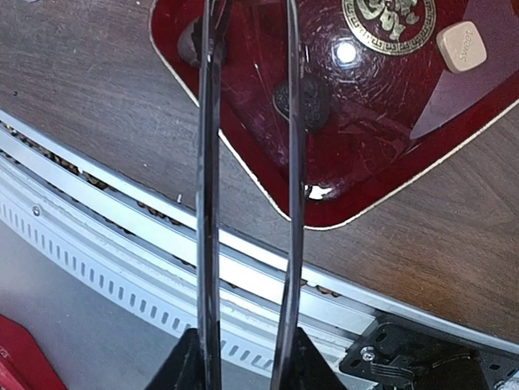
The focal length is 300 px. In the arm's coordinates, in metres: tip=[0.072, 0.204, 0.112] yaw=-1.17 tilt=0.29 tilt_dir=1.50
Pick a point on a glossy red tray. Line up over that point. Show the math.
Glossy red tray: pixel (404, 112)
Where the gripper would land: (286, 220)
Offset right in the image ≈ 0.067 m
Offset up in the image ≈ 0.071 m
Image right, in the arm's axes = (cos(yaw), sin(yaw)) = (cos(-1.17), sin(-1.17)) = (0.390, -0.921)
Image up, in the arm's axes = (-sin(yaw), cos(yaw)) = (0.921, 0.390)
Move = offset right × image right + offset up × image up = 0.067 × (0.390, -0.921) + 0.071 × (0.921, 0.390) = (0.092, -0.034) m
New position = tip + move = (0.072, 0.204) + (0.092, -0.034) = (0.164, 0.170) m
Distance to move = √(0.092² + (-0.034)²) = 0.098 m
Lined up already (within 0.02 m)? 0.098 ≥ 0.02, so no
